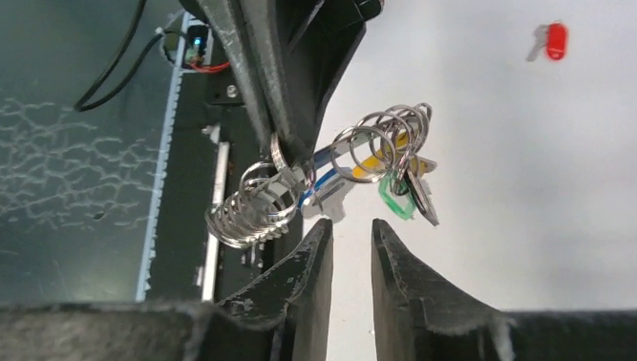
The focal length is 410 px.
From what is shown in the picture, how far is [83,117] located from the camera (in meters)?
0.51

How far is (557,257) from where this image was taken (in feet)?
1.23

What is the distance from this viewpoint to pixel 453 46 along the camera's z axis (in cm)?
46.6

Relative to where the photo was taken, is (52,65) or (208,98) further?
(52,65)

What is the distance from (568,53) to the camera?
439mm

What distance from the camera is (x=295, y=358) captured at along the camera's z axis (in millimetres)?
63

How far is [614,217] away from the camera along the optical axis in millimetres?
376

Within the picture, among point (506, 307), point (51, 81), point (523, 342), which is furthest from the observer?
point (51, 81)

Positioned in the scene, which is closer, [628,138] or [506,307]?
[506,307]

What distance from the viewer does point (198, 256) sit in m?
0.43

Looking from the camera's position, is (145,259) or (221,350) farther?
(145,259)

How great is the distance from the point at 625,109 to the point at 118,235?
558 millimetres

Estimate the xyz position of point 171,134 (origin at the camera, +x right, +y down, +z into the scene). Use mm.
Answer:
(-166, -53, 485)

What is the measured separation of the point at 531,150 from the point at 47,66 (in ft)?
1.94

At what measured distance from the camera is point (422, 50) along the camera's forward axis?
1.545 feet

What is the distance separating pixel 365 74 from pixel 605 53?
271 mm

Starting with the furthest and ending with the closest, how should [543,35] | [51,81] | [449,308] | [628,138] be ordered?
[51,81]
[543,35]
[628,138]
[449,308]

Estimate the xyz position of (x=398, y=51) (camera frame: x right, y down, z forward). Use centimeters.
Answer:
(9.5, -15.2, 47.7)

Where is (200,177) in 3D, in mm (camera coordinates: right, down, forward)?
(-128, -4, 463)

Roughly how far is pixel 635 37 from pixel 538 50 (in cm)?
11.0

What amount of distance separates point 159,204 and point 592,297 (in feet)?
1.46

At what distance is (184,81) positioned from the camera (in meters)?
0.51

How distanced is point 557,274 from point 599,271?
0.129 feet
